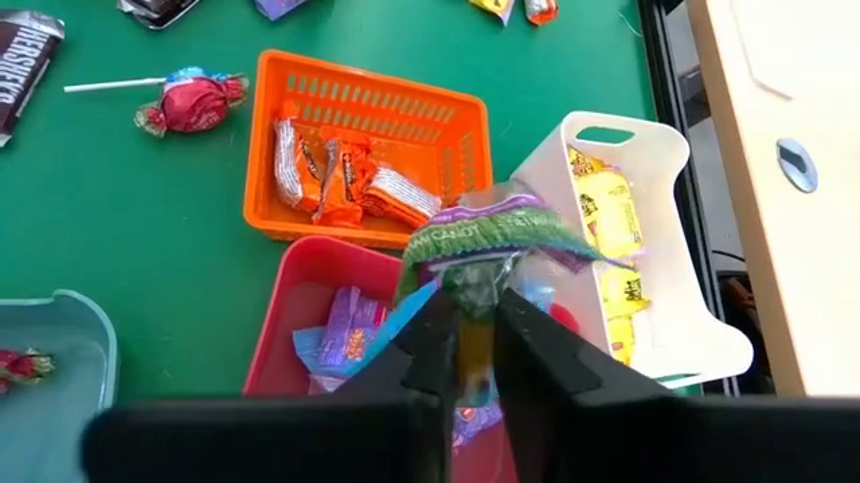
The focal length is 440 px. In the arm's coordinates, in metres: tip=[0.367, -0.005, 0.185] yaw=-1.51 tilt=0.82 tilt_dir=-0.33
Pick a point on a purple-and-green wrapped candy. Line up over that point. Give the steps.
Purple-and-green wrapped candy: at (500, 235)
Going straight down, the gripper lands at: (332, 375)
Error right in the image ≈ 0.002 m
Error up in the image ≈ 0.016 m
Image right, in the arm's axes = (cos(yaw), sin(yaw)) = (cos(-1.51), sin(-1.51)) = (0.061, -0.998)
Image up, in the arm's axes = (-sin(yaw), cos(yaw)) = (0.998, 0.061)
Move = error right × image right + error up × image up = 0.002 × (0.061, -0.998) + 0.016 × (0.998, 0.061) = (0.016, -0.001) m
Goal = tip + move = (0.367, -0.005) + (0.016, -0.001) = (0.383, -0.006) m
Distance to move = √(0.016² + (-0.001)²) = 0.016 m
Already lined up (within 0.02 m)? 0.016 < 0.02, so yes
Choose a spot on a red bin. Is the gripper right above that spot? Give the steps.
Red bin: at (298, 291)
Going straight down, the gripper lands at: (332, 375)
Error right in the image ≈ -0.026 m
Error up in the image ≈ 0.050 m
Image right, in the arm's axes = (cos(yaw), sin(yaw)) = (cos(-1.51), sin(-1.51)) = (0.061, -0.998)
Image up, in the arm's axes = (-sin(yaw), cos(yaw)) = (0.998, 0.061)
Move = error right × image right + error up × image up = -0.026 × (0.061, -0.998) + 0.050 × (0.998, 0.061) = (0.048, 0.029) m
Goal = tip + move = (0.367, -0.005) + (0.048, 0.029) = (0.415, 0.024) m
Distance to move = √(0.048² + 0.029²) = 0.056 m
Lined up (within 0.02 m)? 0.056 ≥ 0.02, so no
